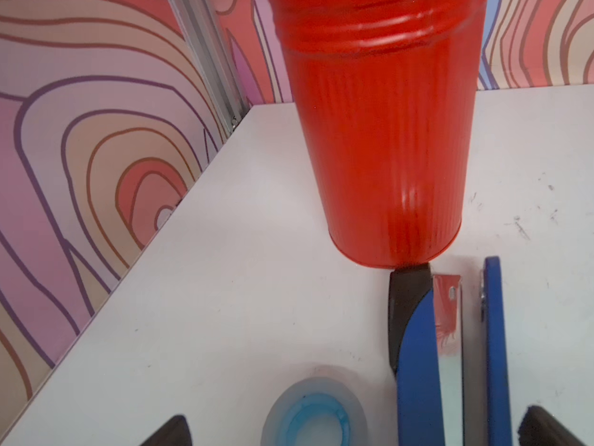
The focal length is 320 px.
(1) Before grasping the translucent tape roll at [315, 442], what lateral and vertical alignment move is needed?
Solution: left 0.5 inches, down 2.5 inches
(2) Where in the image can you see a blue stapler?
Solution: [420, 416]
